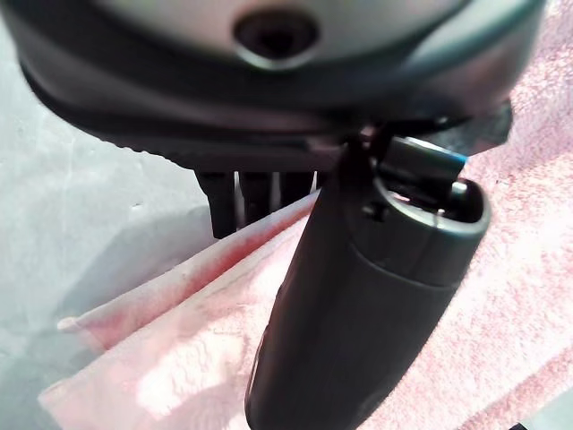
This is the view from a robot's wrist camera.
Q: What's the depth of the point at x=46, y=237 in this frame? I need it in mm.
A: 210 millimeters
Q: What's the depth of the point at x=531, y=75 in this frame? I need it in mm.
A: 117 millimeters
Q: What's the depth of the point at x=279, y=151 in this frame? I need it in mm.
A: 63 millimeters
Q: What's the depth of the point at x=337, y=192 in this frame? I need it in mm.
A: 60 millimeters
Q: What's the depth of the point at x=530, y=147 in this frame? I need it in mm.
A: 131 millimeters
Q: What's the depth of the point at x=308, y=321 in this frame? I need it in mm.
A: 65 millimeters
